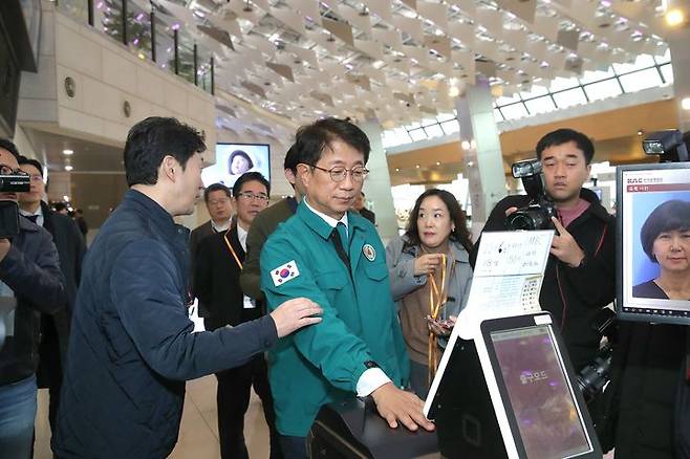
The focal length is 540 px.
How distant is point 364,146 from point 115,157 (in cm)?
1007

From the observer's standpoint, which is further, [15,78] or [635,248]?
[15,78]

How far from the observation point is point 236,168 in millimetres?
8852

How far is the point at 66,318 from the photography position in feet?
9.30

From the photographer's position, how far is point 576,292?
1.88 m

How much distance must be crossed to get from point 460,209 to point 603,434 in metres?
1.27

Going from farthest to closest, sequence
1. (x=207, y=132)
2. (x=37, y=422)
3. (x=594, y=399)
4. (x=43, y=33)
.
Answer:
(x=207, y=132) > (x=43, y=33) > (x=37, y=422) > (x=594, y=399)

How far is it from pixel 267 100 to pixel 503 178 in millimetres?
11394

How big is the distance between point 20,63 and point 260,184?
428 cm

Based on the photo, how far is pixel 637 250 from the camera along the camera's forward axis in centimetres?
118

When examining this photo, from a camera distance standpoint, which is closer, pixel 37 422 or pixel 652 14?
pixel 37 422

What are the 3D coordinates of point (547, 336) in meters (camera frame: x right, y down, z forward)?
(0.39, 0.21, 1.03)

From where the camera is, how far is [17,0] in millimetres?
4285

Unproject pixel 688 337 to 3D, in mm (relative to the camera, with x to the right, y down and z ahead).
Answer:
(854, 270, 1341)

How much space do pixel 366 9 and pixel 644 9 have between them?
567 cm

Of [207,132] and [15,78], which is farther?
[207,132]

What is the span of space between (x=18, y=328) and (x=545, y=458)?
5.48ft

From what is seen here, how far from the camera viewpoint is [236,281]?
3119 mm

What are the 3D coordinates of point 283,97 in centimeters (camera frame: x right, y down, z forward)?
(-257, -551, 2256)

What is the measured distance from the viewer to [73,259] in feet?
9.88

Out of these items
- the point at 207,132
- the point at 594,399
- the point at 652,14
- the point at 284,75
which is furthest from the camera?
the point at 284,75

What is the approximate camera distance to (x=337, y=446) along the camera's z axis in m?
1.12

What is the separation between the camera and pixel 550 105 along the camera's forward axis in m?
22.7
